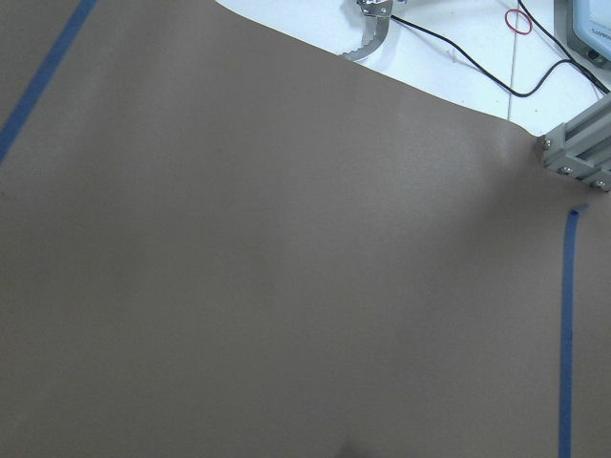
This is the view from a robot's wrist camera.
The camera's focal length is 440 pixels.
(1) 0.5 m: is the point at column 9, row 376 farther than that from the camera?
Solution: Nope.
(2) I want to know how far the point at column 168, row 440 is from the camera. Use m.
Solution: Approx. 0.238 m.
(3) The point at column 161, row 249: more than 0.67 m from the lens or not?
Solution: Nope.
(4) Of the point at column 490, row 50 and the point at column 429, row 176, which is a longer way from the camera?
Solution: The point at column 490, row 50.
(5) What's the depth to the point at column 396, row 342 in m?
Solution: Approx. 0.289 m.
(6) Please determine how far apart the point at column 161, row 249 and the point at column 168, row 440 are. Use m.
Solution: Approx. 0.107 m.
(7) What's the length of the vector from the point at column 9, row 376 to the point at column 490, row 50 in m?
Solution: Approx. 0.588 m.
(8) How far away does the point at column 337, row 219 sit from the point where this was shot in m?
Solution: Approx. 0.306 m.
